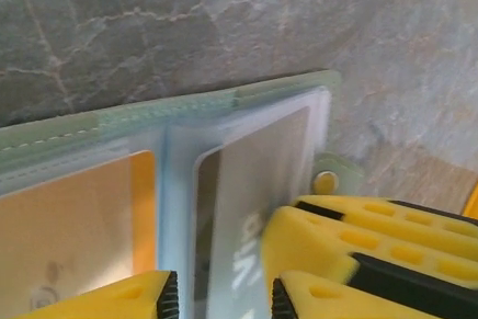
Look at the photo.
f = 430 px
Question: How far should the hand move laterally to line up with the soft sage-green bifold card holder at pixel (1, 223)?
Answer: Just about 0.041 meters left.

